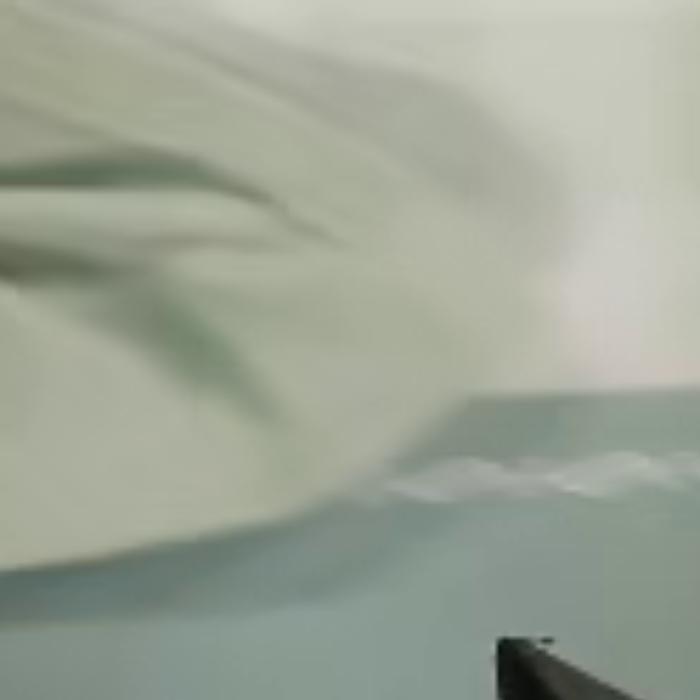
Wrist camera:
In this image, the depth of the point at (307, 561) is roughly 0.305 metres.
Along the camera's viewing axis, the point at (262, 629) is 0.305 metres out.
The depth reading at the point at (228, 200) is 0.292 metres.
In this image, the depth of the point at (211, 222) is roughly 0.292 metres.
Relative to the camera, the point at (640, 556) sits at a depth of 0.316 metres.
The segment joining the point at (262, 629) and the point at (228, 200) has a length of 0.096 metres.
